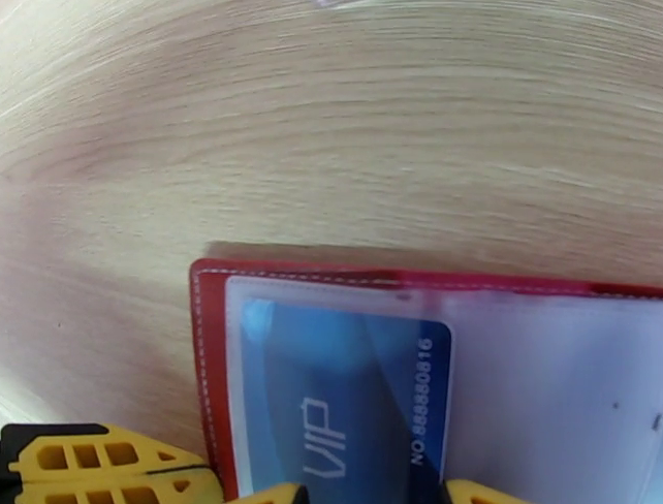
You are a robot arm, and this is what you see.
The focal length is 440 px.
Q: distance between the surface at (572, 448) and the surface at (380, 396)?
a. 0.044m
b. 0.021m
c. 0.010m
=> a
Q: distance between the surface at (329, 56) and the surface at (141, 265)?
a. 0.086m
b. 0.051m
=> a
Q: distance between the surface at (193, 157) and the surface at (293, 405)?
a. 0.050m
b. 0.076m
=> b
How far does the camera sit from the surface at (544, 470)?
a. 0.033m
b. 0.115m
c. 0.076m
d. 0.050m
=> c
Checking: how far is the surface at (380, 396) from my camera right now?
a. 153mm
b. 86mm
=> b
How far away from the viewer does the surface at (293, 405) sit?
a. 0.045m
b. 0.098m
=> b
